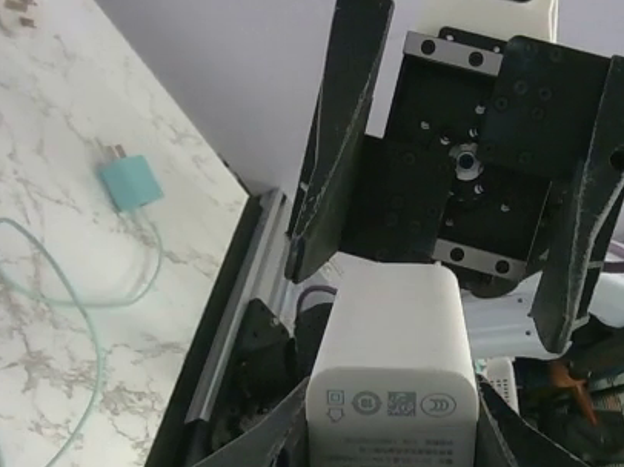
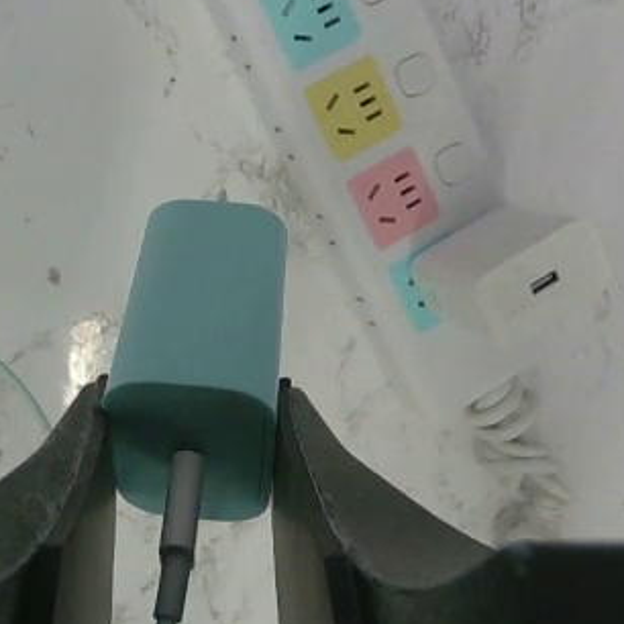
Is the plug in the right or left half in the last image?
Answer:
right
